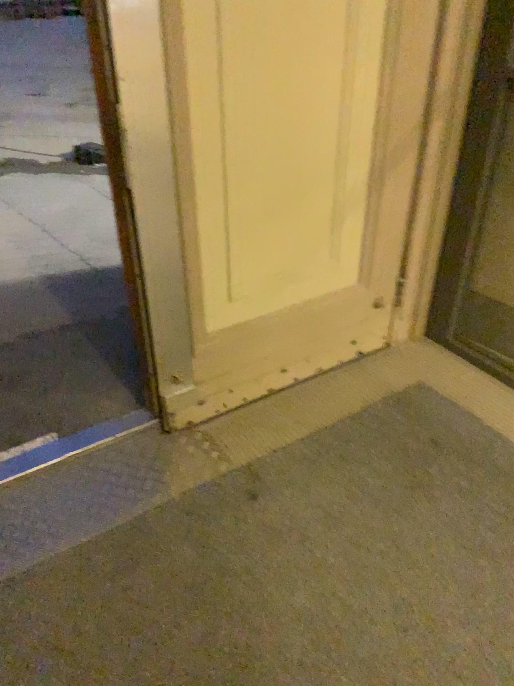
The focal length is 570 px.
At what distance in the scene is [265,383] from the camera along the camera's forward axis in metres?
2.25

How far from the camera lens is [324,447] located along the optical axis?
6.68 ft

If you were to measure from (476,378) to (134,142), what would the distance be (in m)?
1.66

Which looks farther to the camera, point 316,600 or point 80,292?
point 80,292

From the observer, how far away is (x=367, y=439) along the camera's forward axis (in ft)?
6.77

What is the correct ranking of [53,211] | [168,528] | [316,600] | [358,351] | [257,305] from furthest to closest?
[53,211]
[358,351]
[257,305]
[168,528]
[316,600]

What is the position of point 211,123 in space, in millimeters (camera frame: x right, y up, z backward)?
(-128, 613, -1639)

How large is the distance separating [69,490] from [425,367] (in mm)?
1511

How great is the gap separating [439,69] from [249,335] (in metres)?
1.16

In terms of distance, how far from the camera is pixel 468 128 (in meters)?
2.11

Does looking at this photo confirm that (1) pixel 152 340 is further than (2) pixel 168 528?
Yes

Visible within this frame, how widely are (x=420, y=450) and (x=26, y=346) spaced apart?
175cm

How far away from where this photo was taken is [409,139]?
2098 mm

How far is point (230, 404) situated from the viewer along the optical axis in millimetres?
2189

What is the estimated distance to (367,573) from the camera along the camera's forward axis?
5.27 ft

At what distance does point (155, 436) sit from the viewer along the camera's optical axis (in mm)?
2053

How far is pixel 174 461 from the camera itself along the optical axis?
1.97m

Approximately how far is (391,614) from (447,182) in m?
1.57

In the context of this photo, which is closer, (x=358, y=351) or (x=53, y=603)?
(x=53, y=603)

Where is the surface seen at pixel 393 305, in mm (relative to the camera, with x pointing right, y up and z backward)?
(608, 133, -2502)

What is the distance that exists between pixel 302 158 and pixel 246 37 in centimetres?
42

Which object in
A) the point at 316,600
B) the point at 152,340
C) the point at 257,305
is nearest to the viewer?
the point at 316,600

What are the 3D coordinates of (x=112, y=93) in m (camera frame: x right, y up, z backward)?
(-0.37, 0.62, -1.45)
